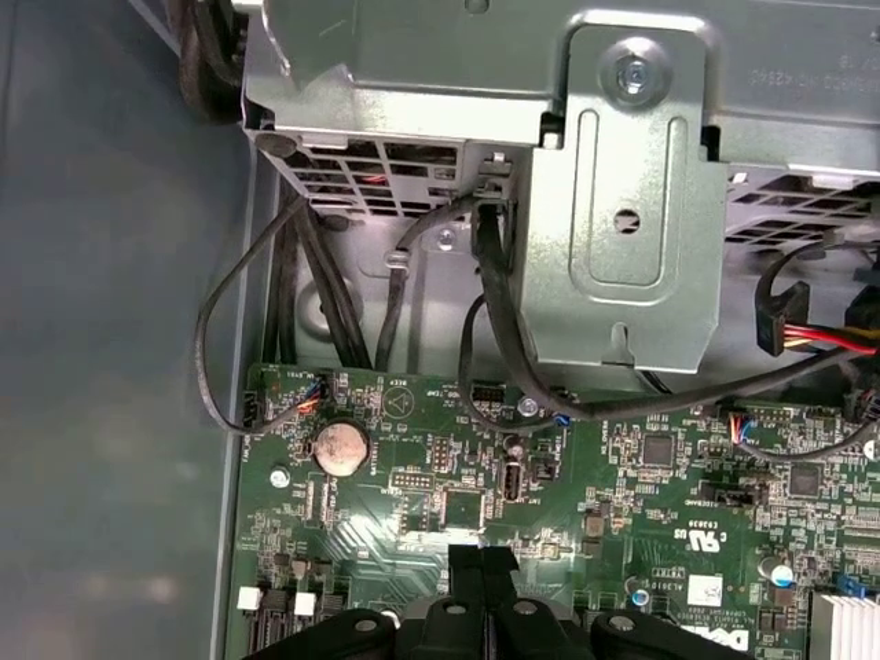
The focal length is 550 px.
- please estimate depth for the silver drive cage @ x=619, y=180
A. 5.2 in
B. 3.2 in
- A
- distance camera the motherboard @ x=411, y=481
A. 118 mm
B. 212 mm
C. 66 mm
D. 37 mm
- B
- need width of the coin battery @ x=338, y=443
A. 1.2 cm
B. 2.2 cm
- B
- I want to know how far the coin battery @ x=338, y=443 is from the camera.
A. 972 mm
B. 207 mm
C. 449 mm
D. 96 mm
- B
